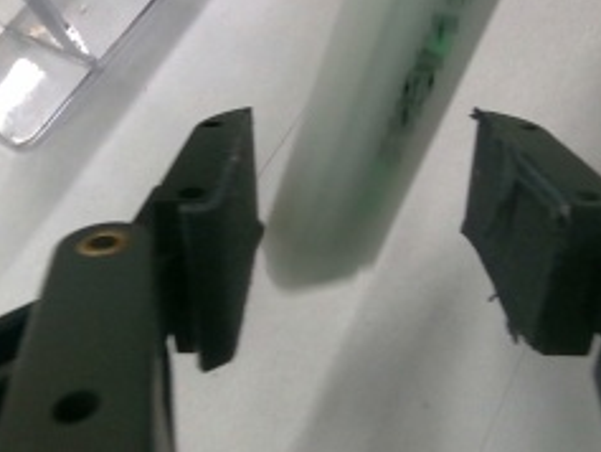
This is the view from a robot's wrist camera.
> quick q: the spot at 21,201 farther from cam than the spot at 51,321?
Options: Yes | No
Yes
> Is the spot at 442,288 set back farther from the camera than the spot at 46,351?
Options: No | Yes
Yes
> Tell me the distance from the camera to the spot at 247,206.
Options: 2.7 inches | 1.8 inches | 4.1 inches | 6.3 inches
4.1 inches
